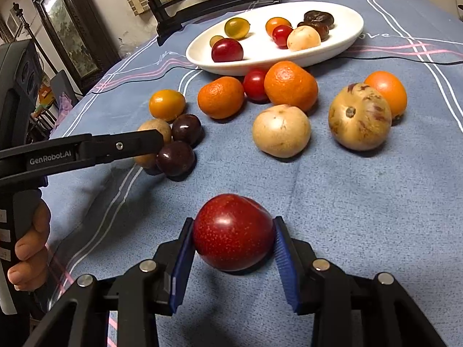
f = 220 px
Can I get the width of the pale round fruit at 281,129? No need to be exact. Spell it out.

Four centimetres

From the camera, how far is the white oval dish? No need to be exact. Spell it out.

Twenty-nine centimetres

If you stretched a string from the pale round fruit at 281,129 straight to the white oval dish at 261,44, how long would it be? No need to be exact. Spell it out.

Twenty-one centimetres

